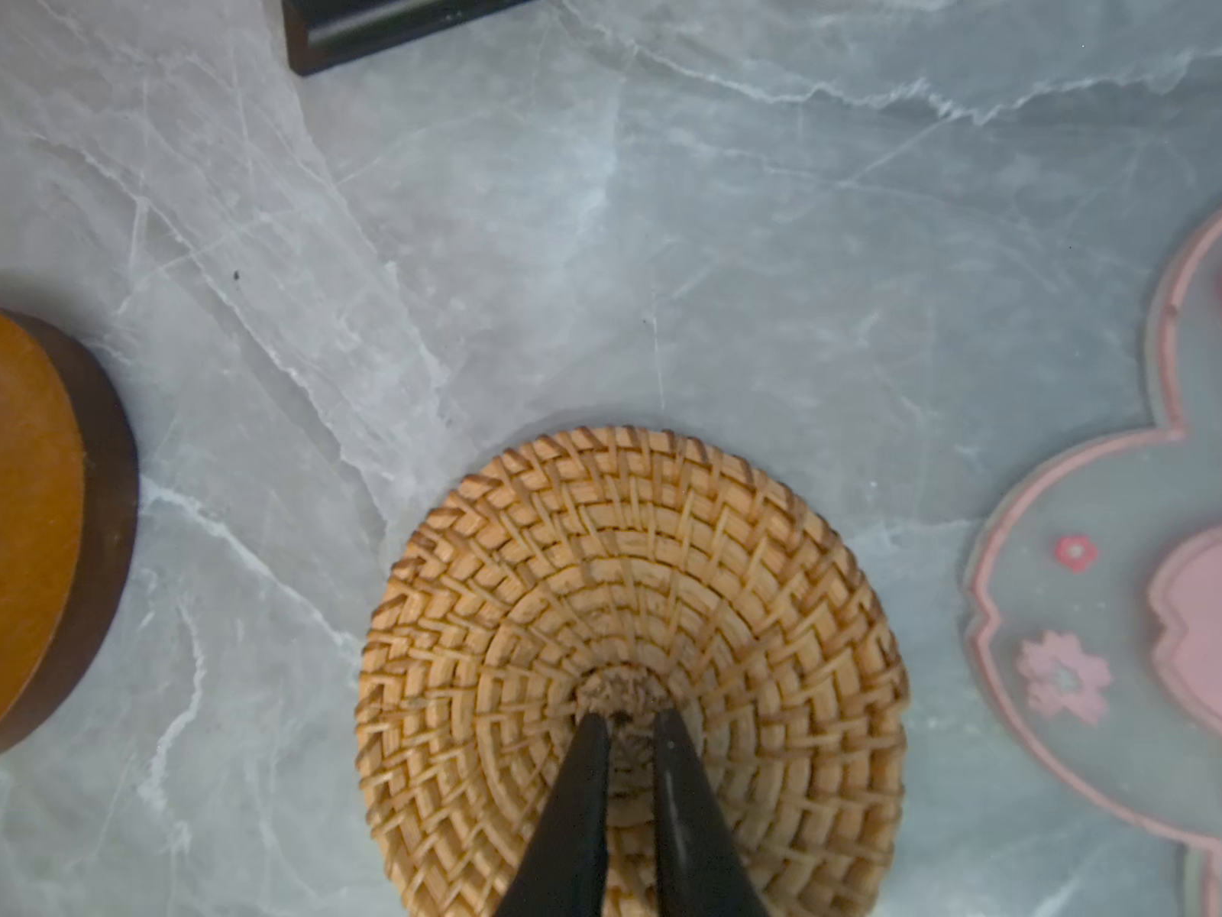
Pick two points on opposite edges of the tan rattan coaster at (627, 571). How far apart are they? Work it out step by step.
Real size ≈ 10.7 cm
Edges: (361, 671), (906, 671)
Size in the image = 906 - 361 = 545 px
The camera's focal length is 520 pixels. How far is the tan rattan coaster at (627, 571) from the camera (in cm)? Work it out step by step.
Depth = focal length * real size / size in the image = 520 * 10.7 / 545 = 10.2 cm
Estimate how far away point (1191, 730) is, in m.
0.09
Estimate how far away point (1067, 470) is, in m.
0.10
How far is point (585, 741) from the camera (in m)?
0.08
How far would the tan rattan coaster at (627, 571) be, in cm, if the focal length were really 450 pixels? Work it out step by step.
Depth = focal length * real size / size in the image = 450 * 10.7 / 545 = 8.8 cm
